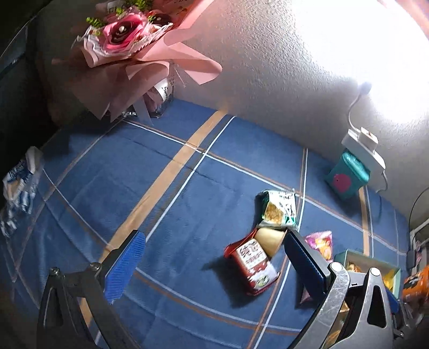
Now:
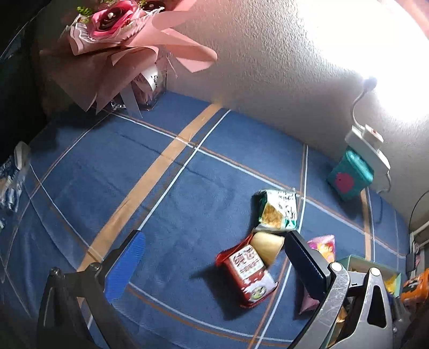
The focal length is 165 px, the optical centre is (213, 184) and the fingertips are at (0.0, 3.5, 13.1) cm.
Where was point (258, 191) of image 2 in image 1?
[261, 191]
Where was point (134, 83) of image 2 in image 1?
[145, 93]
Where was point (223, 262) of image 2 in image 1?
[231, 254]
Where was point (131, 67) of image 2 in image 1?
[144, 79]
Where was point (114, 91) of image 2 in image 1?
[128, 101]
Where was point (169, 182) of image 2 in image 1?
[181, 185]
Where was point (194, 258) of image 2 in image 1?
[205, 251]
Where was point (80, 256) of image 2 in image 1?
[98, 253]
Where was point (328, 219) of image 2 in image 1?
[326, 216]
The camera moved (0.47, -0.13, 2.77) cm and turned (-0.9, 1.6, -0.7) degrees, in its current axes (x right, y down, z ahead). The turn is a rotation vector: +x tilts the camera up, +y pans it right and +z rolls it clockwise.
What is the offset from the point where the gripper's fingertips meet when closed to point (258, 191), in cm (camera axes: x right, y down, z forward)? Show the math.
In image 1: (261, 191)
Lens distortion: small
With the camera's turn undone = (261, 191) rotated by (0.9, -1.6, 0.7) degrees = (256, 189)
Disparity in x = 256 - 258 = -2 px, too small to triangulate
Depth by eye ≈ 23.0 cm
Right of the camera = (x - centre x) · depth / focal length = (258 - 213) · 23.0 / 165 = 6.3 cm
Down from the camera = (y - centre y) · depth / focal length = (191 - 184) · 23.0 / 165 = 1.0 cm
Offset = (right, down, depth) - fingertips = (6.3, 1.0, 23.0) - (0.0, 3.5, 13.1) = (6.3, -2.5, 9.9) cm
Between the fingers? no
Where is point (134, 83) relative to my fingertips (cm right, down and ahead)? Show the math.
In image 1: (145, 93)
Lens distortion: too large to triangulate
Depth by eye ≈ 21.9 cm
Right of the camera ≈ -13.6 cm
Down from the camera ≈ -17.1 cm
Offset = (right, down, depth) - fingertips = (-13.6, -17.1, 21.9) - (0.0, 3.5, 13.1) = (-13.6, -20.6, 8.8) cm
Between the fingers? no
